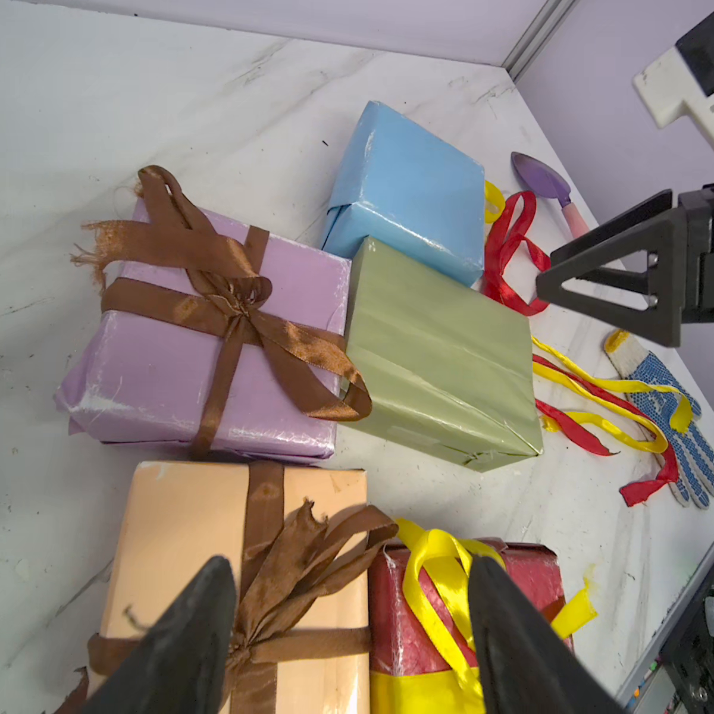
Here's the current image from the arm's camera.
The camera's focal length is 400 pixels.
Report the depth value at the green box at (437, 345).
Answer: Around 311 millimeters.
I need to center on the green box. Shift left or right?
Answer: For the green box, it's right.
